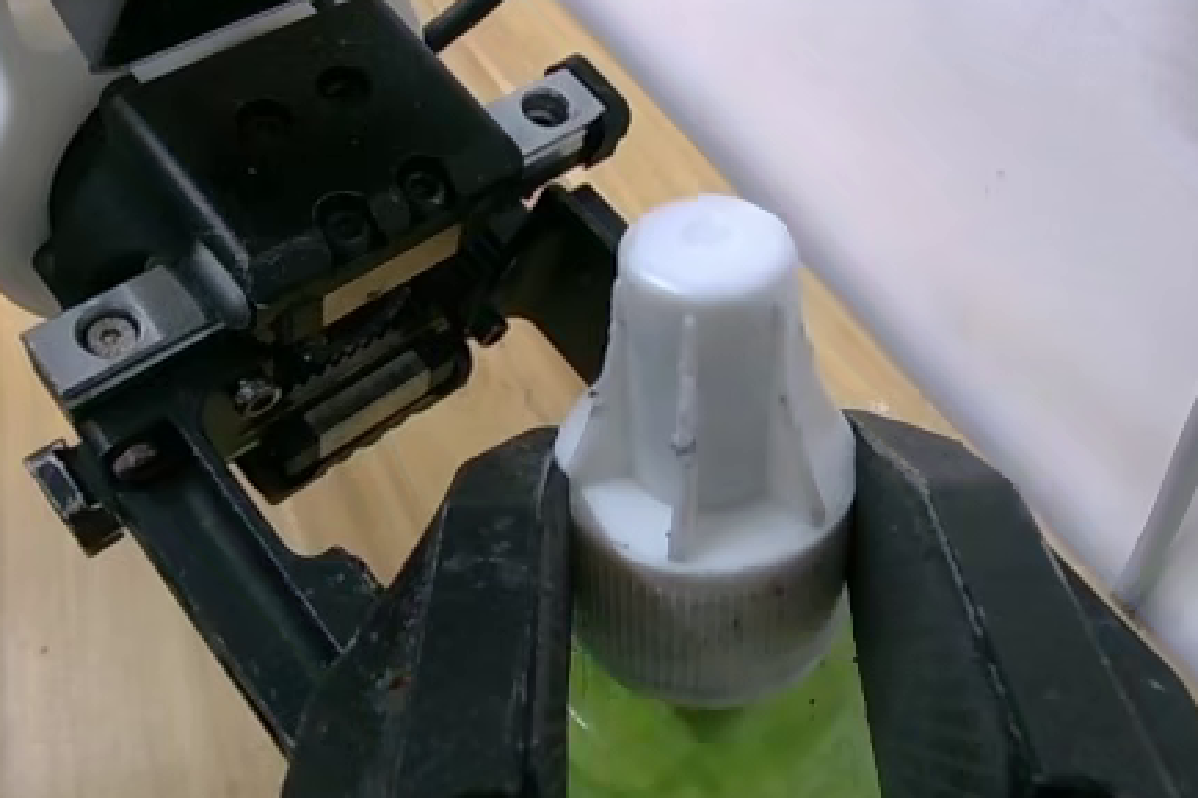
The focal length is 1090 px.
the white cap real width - 2.3 centimeters
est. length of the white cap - 4.2 centimeters
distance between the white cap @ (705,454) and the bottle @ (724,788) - 3.5 centimeters
